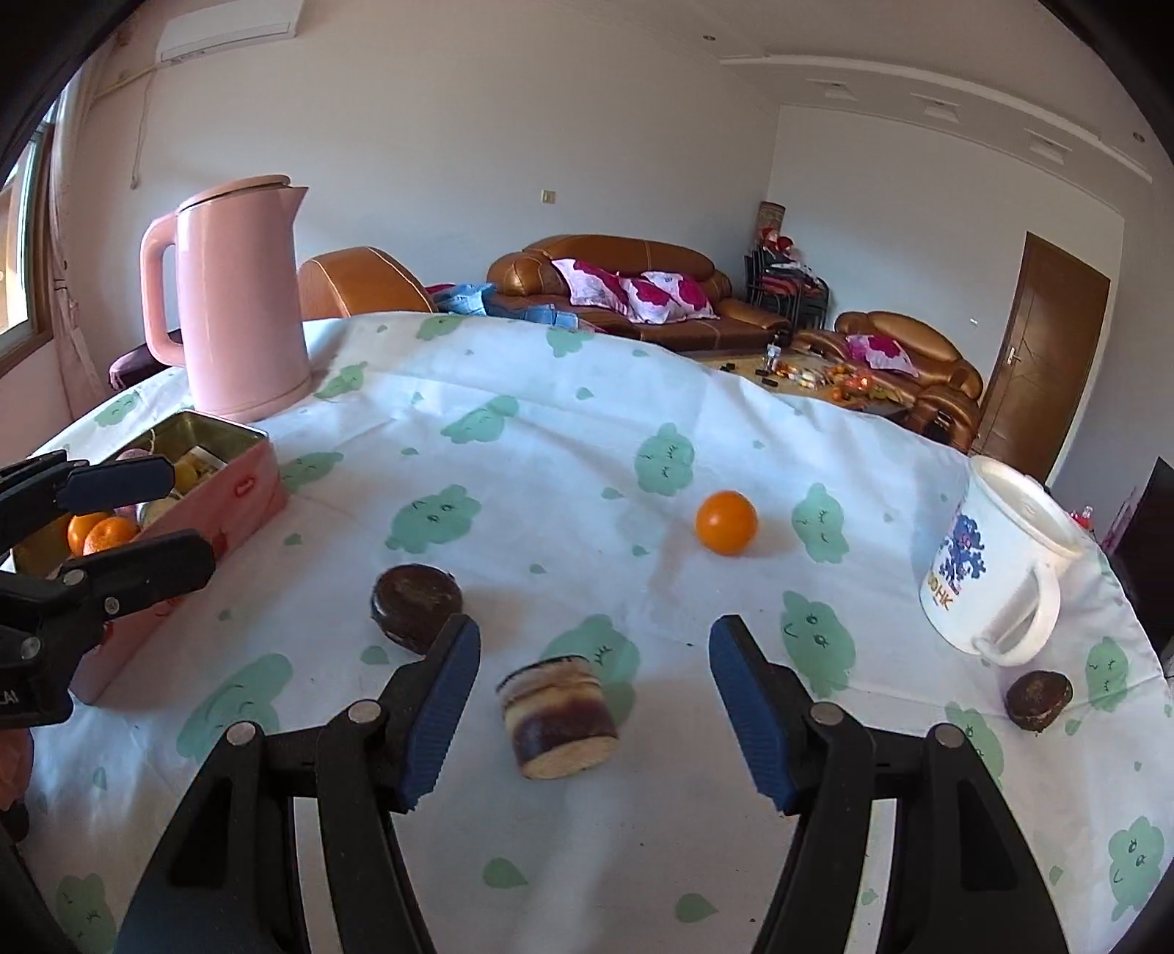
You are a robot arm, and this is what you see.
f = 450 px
Operator: What is the true 3D distance from the dark brown round fruit at (x=417, y=606) to the pink kettle at (x=235, y=301)?
(A) 25 inches
(B) 13 inches
Robot: B
Operator: Does the orange at (x=727, y=523) measure wider than 3.1 inches across?
(A) No
(B) Yes
Robot: A
